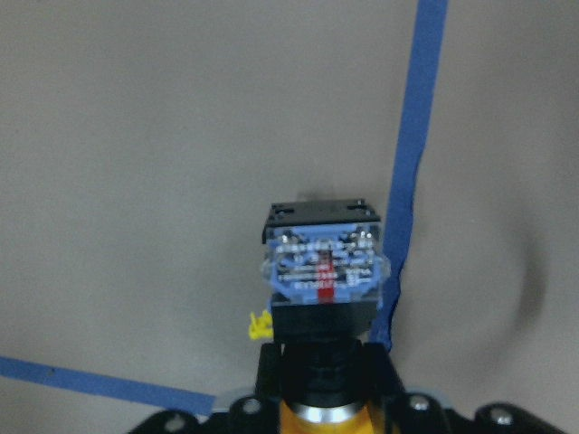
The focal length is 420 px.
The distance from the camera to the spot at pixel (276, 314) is 12.4 cm.
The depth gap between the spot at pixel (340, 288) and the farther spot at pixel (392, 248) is 3.1 cm.
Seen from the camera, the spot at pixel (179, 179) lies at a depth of 16.3 cm.
